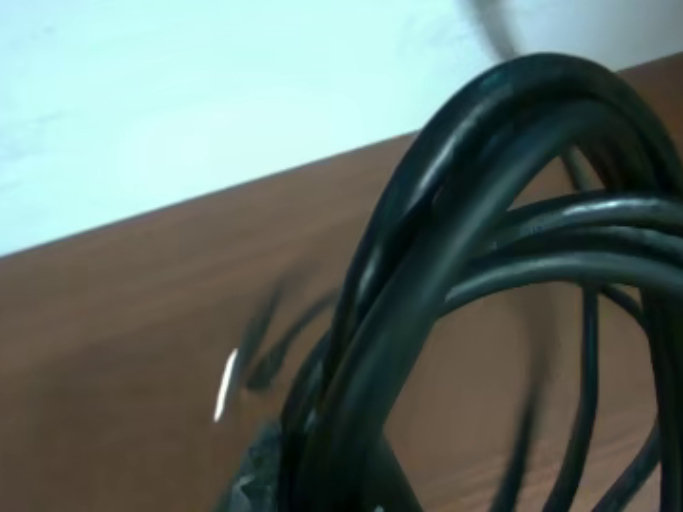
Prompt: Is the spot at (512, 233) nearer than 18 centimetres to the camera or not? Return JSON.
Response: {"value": true}

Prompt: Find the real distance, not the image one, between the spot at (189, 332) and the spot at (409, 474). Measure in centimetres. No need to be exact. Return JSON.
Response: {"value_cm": 24}

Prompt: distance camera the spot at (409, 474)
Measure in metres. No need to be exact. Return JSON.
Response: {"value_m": 0.48}

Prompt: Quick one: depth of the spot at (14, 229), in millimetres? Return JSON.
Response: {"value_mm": 626}

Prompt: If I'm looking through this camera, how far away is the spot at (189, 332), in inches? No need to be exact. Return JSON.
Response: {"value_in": 23}

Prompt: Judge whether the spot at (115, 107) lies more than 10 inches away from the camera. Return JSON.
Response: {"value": true}

